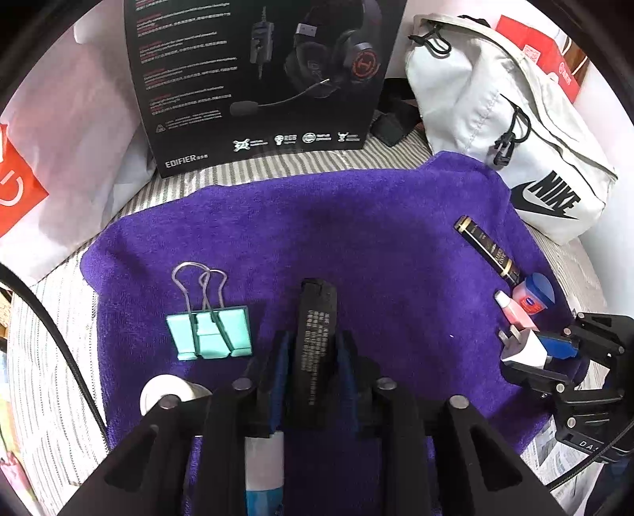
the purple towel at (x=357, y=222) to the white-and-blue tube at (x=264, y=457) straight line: 15.0 cm
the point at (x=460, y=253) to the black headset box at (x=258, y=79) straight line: 21.1 cm
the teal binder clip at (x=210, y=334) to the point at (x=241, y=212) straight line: 7.2 cm
